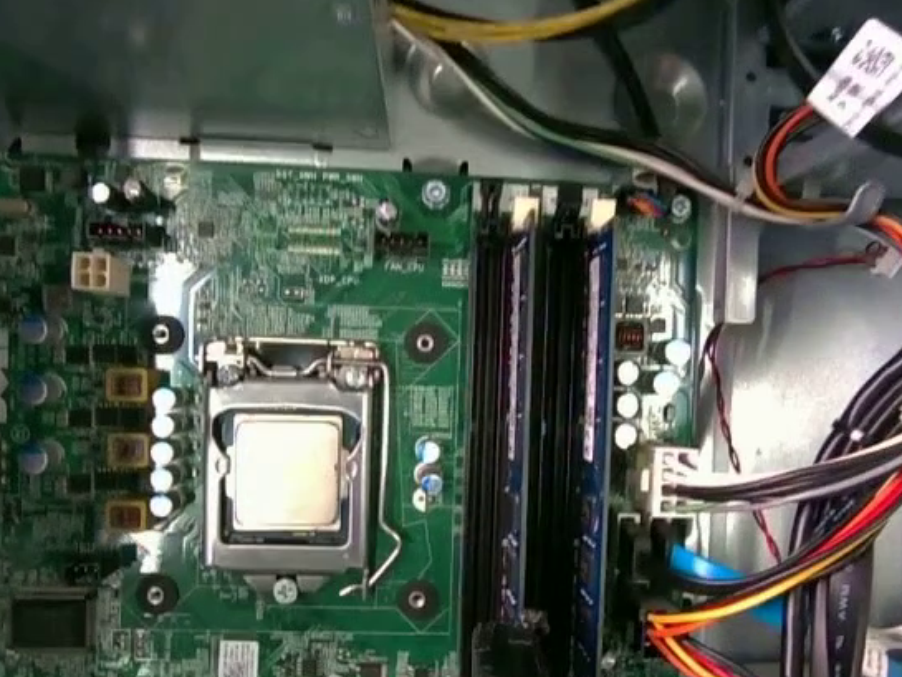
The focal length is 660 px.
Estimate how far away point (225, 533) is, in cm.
18.4
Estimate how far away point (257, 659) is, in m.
0.190
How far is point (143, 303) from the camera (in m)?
0.186
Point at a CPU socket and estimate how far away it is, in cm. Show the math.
Location: (293, 442)
Edge pixels: (292, 575), (296, 340)
Size in the image = sqrt((296 - 292)^2 + (575 - 340)^2) = 235 px
Physical size ≈ 6.7 cm
Distance from the camera = focal length * physical size / size in the image = 660 * 6.7 / 235 = 18.8 cm
